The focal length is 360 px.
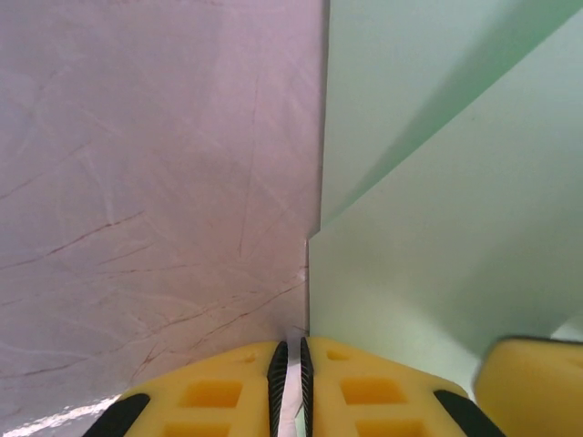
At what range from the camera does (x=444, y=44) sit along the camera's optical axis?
72 mm

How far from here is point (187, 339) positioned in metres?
0.080

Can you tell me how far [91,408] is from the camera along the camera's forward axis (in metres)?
0.077

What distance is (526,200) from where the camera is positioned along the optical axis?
101 millimetres

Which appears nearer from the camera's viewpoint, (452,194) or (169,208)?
(169,208)

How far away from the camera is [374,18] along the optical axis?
65 millimetres

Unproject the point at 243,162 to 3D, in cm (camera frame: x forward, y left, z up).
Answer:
(6.8, 0.8, 1.1)

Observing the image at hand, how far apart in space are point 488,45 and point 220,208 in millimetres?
66

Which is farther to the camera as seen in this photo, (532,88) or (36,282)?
(532,88)

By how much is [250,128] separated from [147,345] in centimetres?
5.1

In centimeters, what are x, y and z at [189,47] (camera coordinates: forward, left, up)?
(5.7, 1.6, 2.8)

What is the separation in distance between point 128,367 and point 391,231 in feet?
0.219

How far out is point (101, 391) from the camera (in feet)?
0.251

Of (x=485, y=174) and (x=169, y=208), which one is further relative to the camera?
(x=485, y=174)

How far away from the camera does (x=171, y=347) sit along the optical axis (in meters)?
0.079

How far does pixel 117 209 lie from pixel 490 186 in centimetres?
8.9

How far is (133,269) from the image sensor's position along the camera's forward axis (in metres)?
0.068
